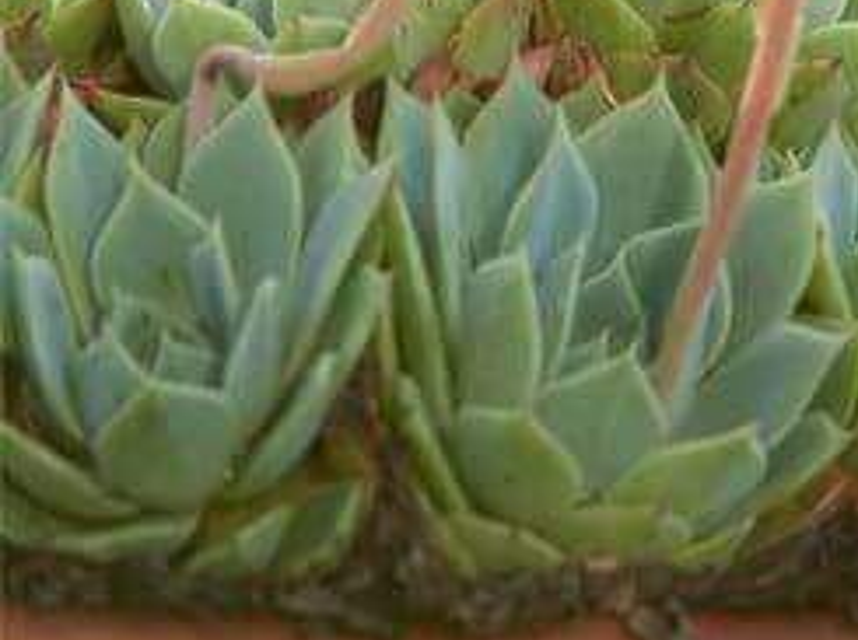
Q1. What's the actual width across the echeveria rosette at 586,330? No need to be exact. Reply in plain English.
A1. The echeveria rosette at 586,330: about 6 centimeters.

